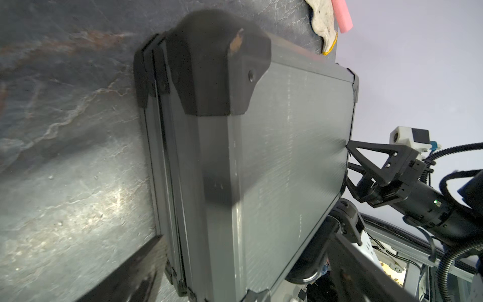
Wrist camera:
(1) How far does the dark grey case @ column 247, row 105 sit from the gripper fingertips in cm? Round it.
Solution: 7
